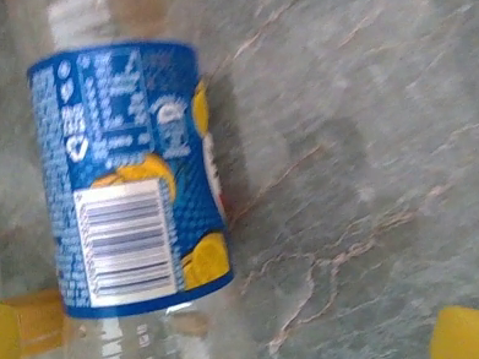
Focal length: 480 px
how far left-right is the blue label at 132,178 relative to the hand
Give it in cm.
left by 2.5

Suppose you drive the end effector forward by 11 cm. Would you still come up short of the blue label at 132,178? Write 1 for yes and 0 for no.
0

